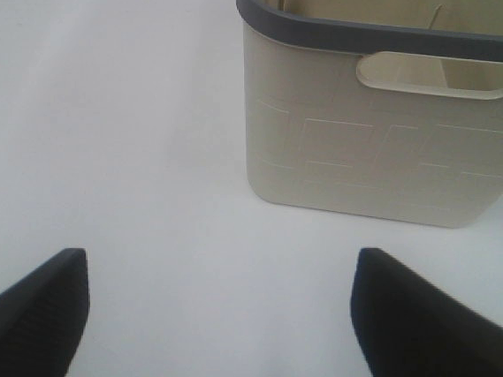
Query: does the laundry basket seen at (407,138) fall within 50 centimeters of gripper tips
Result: yes
